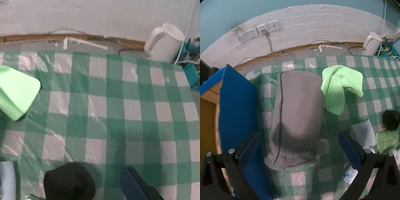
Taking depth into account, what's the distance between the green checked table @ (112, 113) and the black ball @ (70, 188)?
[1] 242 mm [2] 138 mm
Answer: 2
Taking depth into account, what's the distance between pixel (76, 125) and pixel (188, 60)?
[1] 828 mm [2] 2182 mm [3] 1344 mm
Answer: 1
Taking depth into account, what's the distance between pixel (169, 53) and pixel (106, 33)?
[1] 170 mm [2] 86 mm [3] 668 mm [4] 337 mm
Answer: 4
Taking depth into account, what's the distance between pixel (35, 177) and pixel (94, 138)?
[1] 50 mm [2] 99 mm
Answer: 2
